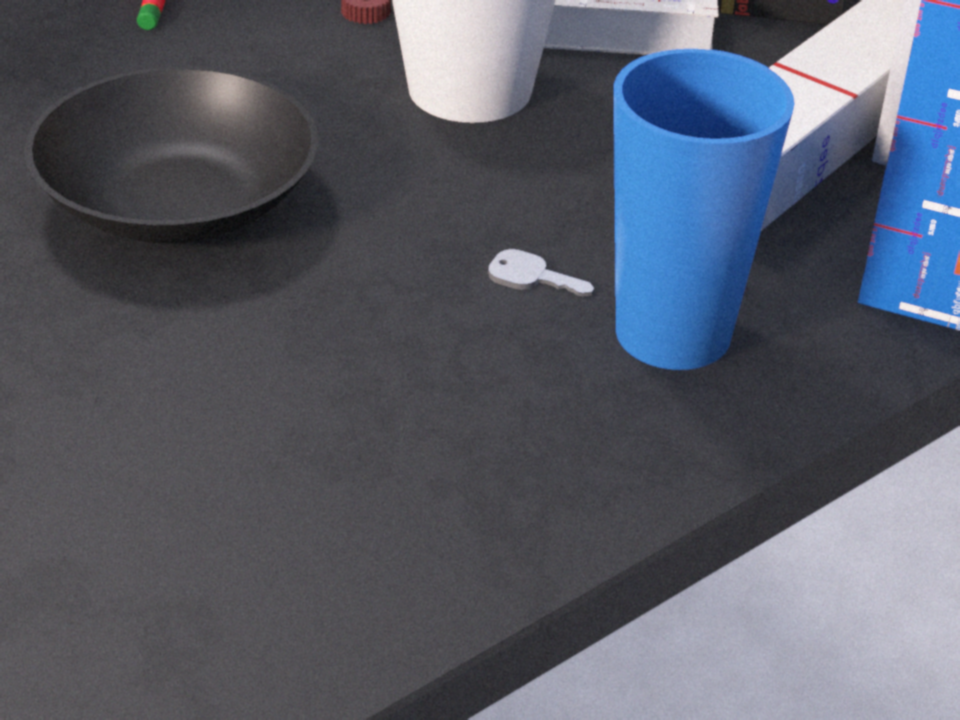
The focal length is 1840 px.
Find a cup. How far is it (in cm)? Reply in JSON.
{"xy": [691, 197], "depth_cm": 67.0}
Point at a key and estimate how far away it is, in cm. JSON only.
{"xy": [531, 273], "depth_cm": 77.3}
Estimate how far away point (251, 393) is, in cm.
71.2
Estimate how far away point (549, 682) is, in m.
1.68
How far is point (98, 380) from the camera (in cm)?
71.4
